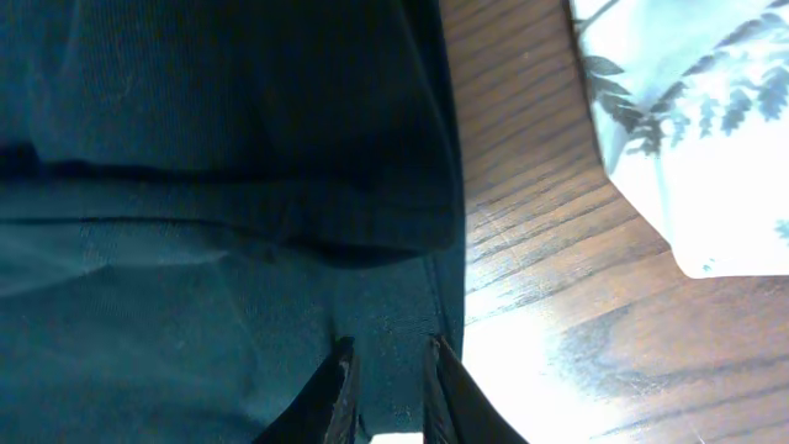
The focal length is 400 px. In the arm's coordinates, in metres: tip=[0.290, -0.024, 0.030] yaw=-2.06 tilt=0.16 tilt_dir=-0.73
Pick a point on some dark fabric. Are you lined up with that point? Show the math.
Dark fabric: at (234, 230)
Going straight down, the gripper lands at: (386, 293)
Error right in the picture ≈ -0.045 m
Error up in the picture ≈ 0.023 m
Picture right, in the arm's axes = (cos(yaw), sin(yaw)) = (cos(-2.06), sin(-2.06)) = (-0.470, -0.883)
Picture up, in the arm's axes = (-sin(yaw), cos(yaw)) = (0.883, -0.470)
Move = error right × picture right + error up × picture up = -0.045 × (-0.470, -0.883) + 0.023 × (0.883, -0.470) = (0.041, 0.029) m
Goal = tip + move = (0.290, -0.024) + (0.041, 0.029) = (0.331, 0.005) m
Distance to move = √(0.041² + 0.029²) = 0.050 m
Lined up (within 0.02 m)? 0.050 ≥ 0.02, so no
